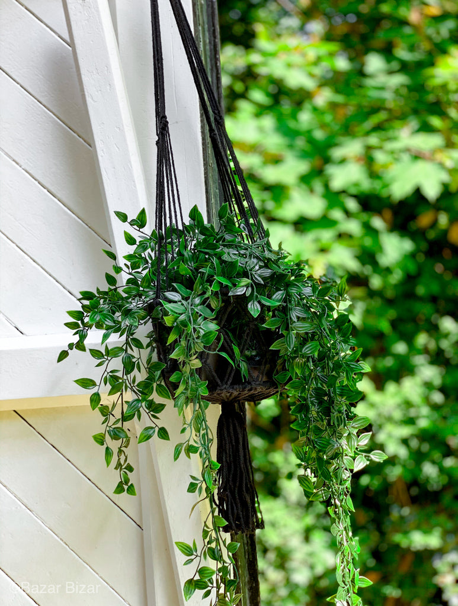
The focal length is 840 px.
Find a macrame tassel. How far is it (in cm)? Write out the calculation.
Pixel: (236, 471)
Endpoints: (229, 402), (242, 532)
Size in pixels = √((242 − 229)² + (532 − 402)²) = 131 px
Real size ≈ 20.6 cm
Distance from the camera = focal length × real size / size in pixels = 840 × 20.6 / 131 = 132.1 cm
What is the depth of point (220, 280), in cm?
122.4
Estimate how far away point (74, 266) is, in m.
1.516
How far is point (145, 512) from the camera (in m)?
1.470
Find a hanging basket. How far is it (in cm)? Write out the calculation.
Pixel: (230, 364)
Endpoints: (156, 344), (276, 363)
Size in pixels = √((276 − 156)² + (363 − 344)²) = 121 px
Real size ≈ 18.5 cm
Distance from the camera = focal length × real size / size in pixels = 840 × 18.5 / 121 = 128.4 cm
